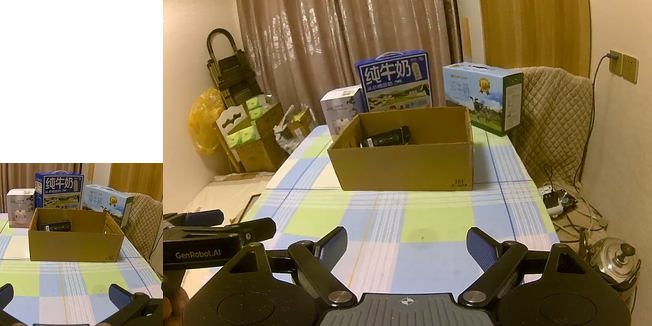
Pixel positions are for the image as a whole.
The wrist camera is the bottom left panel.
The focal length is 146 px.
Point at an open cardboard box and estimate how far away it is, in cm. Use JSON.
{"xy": [75, 246], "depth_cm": 49.8}
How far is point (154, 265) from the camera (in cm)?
106.5
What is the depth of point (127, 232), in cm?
95.9
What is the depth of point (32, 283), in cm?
44.6
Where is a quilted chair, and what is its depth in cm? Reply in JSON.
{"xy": [143, 223], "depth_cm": 95.2}
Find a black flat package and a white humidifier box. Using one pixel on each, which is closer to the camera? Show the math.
Black flat package: pixel (55, 226), depth ≈ 59.8 cm
White humidifier box: pixel (19, 209), depth ≈ 66.9 cm
Comparison: 59.8 < 66.9
Closer to the camera: black flat package
